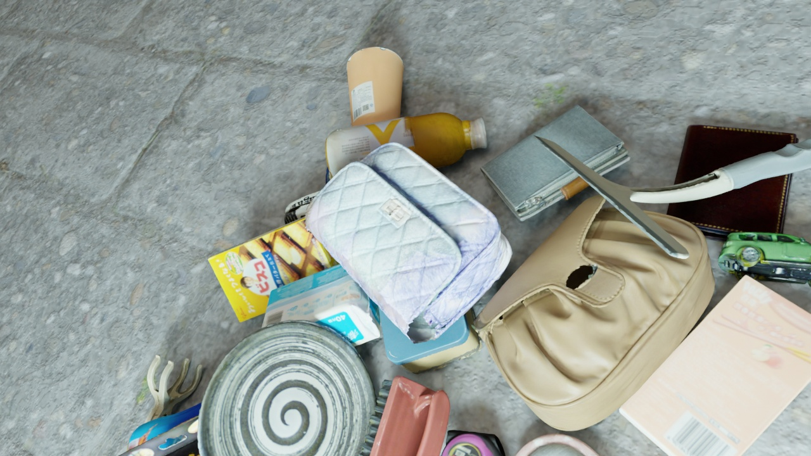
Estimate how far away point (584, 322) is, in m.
0.45
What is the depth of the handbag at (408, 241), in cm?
56.6
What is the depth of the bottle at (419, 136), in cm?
69.4
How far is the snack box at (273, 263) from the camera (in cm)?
68.5
